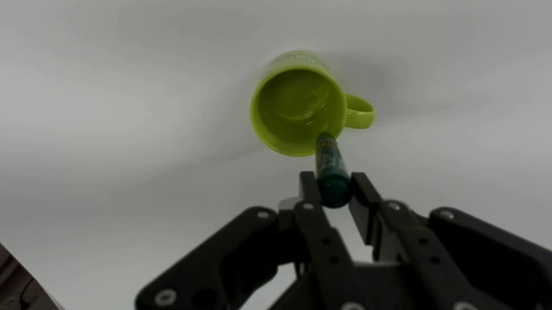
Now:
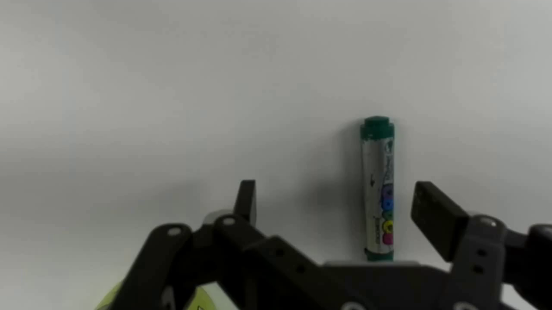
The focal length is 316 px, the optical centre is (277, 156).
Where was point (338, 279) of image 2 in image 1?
on the gripper
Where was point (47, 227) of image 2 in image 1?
[222, 25]
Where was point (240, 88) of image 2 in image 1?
out of view
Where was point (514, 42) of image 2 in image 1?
out of view
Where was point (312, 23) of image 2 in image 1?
out of view
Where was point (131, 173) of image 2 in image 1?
out of view
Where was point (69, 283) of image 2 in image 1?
[239, 63]
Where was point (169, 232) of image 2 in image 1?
on the gripper
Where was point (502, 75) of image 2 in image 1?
out of view
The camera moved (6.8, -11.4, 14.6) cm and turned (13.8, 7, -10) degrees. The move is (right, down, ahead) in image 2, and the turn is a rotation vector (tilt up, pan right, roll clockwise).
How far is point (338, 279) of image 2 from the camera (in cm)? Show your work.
Same point in image 1: it moves with the camera, so can't triangulate
Depth ≈ 8.3 cm
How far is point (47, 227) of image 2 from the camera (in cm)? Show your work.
Same point in image 1: (222, 25)
Lens distortion: small
Without the rotation = (222, 25) rotated by (-13.8, -7, 10) degrees = (203, 95)
Disparity in x = 203 - 47 = 156 px
Pixels from centre = 203 - 277 = -74 px
Depth = (focal length * move right - pixels from centre * move ahead) / disparity = (316 * 6.8 - (-74) * 14.6) / 156 = (2148.8 - (-1080.4)) / 156 = 3229.2 / 156 = 20.7 cm
